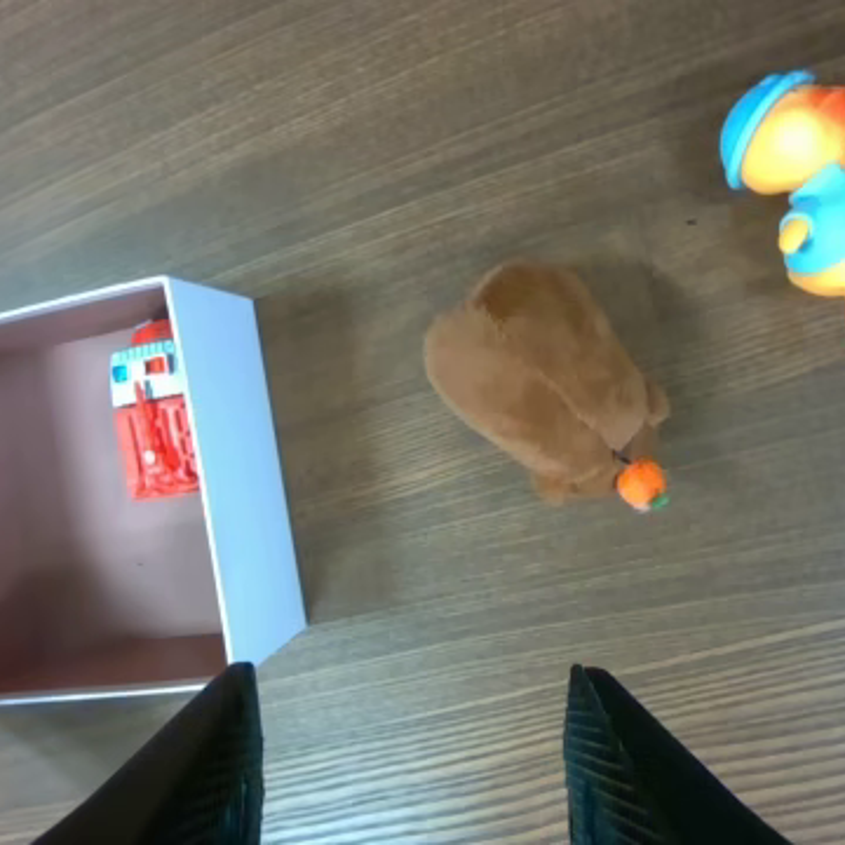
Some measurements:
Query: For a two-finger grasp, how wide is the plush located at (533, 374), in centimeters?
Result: 7.1 centimeters
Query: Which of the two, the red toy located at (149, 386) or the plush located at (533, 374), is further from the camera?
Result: the red toy
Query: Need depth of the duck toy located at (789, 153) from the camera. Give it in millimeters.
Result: 328 millimeters
